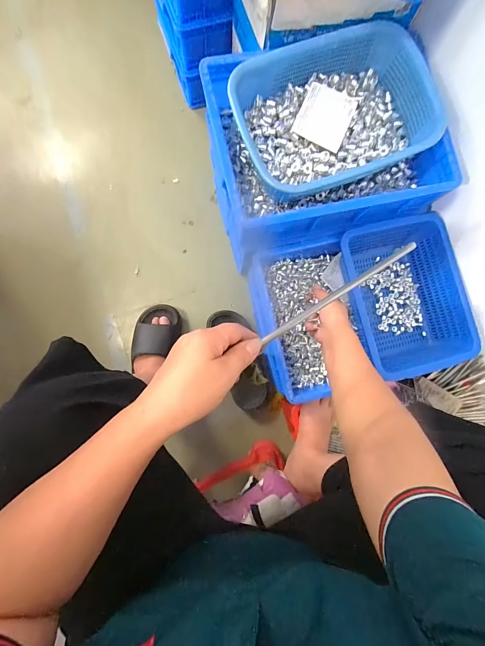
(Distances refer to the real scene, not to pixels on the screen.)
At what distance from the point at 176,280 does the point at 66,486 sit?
0.619 m

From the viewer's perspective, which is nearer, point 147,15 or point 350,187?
point 350,187

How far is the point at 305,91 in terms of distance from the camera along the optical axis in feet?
1.814

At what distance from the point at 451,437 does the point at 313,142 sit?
0.515 meters

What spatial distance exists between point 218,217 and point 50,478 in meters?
0.701

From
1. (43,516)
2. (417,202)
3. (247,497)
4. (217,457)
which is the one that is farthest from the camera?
(217,457)

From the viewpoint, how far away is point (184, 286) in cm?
78.2

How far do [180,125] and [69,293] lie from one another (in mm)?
554

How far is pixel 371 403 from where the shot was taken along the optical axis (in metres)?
0.373

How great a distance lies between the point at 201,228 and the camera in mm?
800

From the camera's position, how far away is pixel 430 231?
63.2 cm

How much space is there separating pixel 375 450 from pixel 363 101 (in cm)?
60.7

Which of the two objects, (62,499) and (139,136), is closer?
(62,499)

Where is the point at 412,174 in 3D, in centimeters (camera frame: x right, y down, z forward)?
(33.9, -29.6, 59.1)

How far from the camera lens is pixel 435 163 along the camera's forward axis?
0.561 m

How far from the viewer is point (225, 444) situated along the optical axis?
0.779 metres

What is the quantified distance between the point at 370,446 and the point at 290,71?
0.629m

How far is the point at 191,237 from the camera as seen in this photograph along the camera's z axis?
0.800 meters

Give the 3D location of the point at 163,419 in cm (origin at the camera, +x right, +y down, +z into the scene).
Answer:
(-6.0, 7.4, 22.6)

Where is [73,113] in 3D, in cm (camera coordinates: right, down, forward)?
(-45.0, -55.7, 78.6)

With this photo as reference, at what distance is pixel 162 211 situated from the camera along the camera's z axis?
800mm

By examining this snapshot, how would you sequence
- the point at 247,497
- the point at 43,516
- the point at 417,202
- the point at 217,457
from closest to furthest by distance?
1. the point at 43,516
2. the point at 247,497
3. the point at 417,202
4. the point at 217,457

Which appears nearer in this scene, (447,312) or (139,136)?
(447,312)
